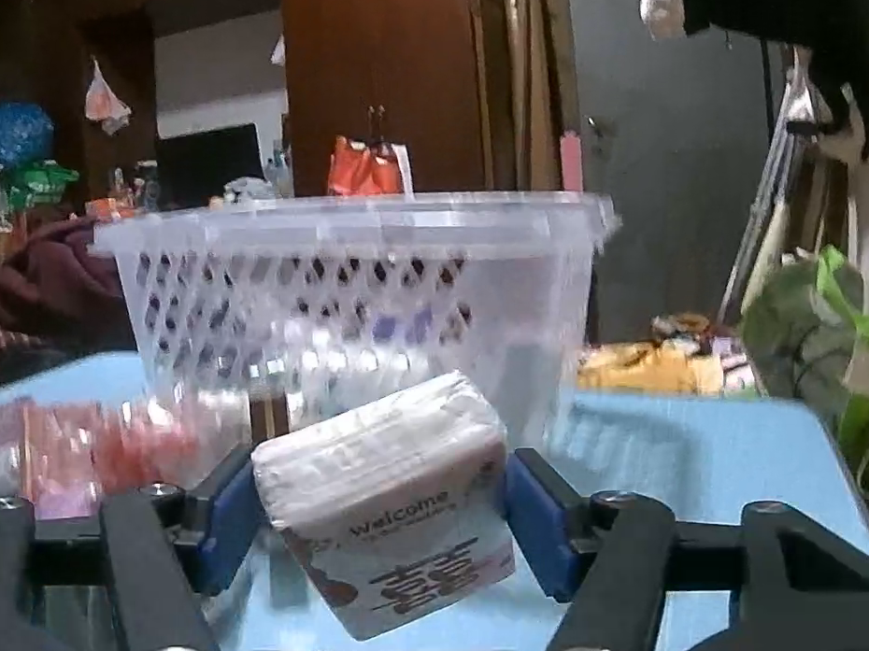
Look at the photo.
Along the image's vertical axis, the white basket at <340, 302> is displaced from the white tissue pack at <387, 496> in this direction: up.
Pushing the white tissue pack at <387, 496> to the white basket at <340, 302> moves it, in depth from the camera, farther
